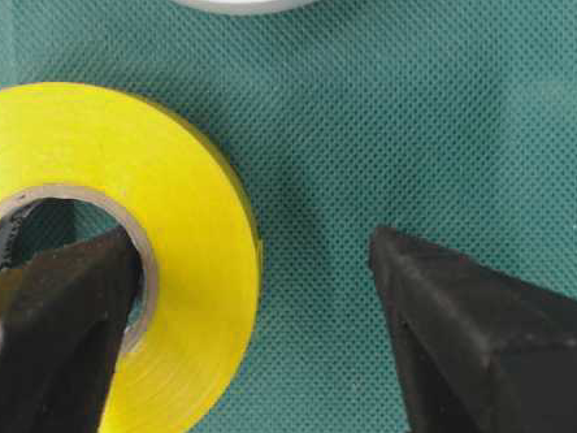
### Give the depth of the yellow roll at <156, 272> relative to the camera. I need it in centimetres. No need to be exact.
Its depth is about 15 centimeters.

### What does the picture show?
A roll of yellow tape lies on a green textured surface, with two dark gripper fingers at the bottom and part of a white object at the top.

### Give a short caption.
Gripper over a yellow tape roll

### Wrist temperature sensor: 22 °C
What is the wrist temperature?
22 °C

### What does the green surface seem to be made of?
It seems to be made of a dimpled, woven-looking fabric.

